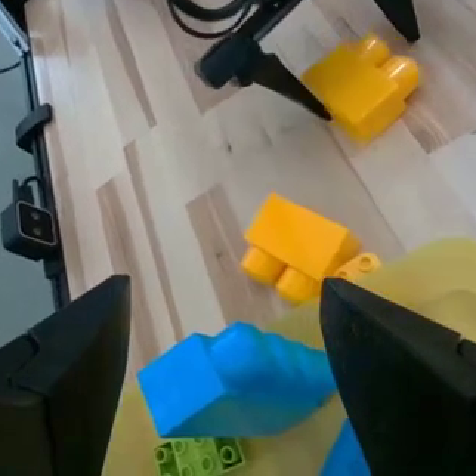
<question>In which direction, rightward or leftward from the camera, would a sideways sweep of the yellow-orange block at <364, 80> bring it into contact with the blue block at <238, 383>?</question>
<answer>Leftward.</answer>
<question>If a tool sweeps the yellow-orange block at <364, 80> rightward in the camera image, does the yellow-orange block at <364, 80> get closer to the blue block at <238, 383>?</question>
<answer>No.</answer>
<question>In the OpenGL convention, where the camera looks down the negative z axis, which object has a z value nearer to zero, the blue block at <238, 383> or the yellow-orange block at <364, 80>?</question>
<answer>The blue block.</answer>
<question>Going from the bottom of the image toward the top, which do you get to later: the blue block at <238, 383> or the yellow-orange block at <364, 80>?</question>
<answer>The yellow-orange block.</answer>
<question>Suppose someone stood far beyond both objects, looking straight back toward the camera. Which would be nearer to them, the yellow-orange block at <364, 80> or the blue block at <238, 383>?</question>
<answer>The yellow-orange block.</answer>
